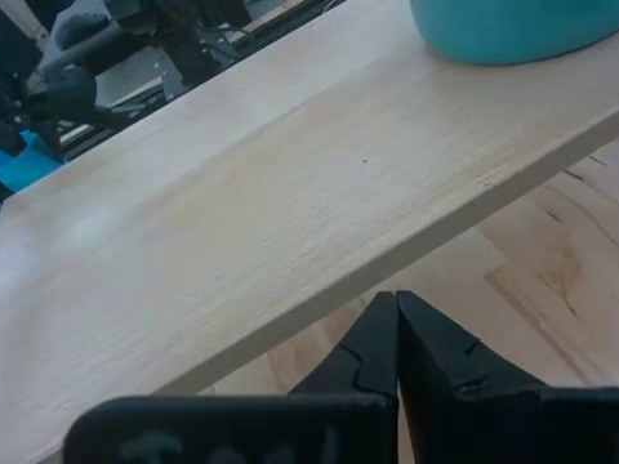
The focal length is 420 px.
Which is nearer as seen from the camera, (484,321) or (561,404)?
(561,404)

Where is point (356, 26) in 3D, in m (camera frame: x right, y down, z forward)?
(0.027, -0.115, 0.233)

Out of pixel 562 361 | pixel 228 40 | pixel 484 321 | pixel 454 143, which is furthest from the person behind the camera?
pixel 228 40

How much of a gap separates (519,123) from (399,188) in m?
0.046

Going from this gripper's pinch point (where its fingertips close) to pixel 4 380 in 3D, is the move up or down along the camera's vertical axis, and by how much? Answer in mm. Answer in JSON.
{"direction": "down", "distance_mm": 35}

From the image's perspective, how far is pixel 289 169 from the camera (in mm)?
172

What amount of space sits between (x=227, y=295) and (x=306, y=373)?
0.499ft

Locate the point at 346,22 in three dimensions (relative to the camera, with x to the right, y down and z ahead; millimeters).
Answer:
(22, -122, 242)

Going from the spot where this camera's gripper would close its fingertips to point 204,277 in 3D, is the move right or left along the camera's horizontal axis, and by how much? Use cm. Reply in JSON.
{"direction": "left", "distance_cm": 5.8}

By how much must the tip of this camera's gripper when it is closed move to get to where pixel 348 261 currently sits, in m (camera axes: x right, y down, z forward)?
(-0.009, -0.010, 0.020)

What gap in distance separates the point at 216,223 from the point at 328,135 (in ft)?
0.191

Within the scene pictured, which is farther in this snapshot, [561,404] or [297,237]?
[297,237]

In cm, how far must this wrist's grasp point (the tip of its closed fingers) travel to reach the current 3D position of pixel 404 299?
1.2

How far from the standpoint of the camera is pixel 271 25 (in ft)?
2.265

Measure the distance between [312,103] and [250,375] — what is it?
18.8cm

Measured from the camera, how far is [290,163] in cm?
17.5

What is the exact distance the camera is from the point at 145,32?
603 millimetres

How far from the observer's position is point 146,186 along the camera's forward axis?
213 millimetres

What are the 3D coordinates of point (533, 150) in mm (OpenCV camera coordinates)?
(70, -26, 124)

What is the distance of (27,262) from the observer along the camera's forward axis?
0.214 meters

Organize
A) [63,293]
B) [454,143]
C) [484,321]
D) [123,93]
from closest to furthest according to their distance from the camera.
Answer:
[454,143] → [63,293] → [484,321] → [123,93]

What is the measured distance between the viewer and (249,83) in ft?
0.799

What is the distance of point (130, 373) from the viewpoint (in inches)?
5.38

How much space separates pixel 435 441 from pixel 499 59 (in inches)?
5.58

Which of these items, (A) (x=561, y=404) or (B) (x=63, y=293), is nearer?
(A) (x=561, y=404)

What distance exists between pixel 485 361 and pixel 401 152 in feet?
0.322

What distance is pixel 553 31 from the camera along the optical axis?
138mm
